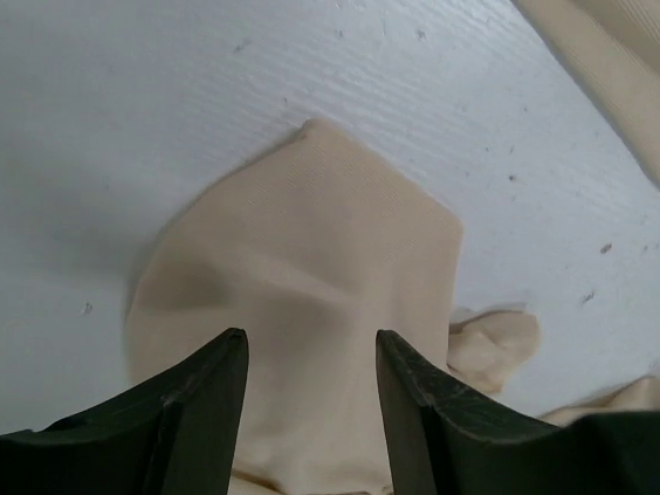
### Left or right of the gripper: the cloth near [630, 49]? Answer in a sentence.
To reach the cloth near [630, 49], the hand has to go right.

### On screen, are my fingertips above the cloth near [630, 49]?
No.

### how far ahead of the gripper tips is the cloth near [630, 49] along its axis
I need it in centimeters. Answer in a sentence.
Counting only the direction the gripper points, the cloth near [630, 49] is ahead of the jaw tips by 7.6 cm.

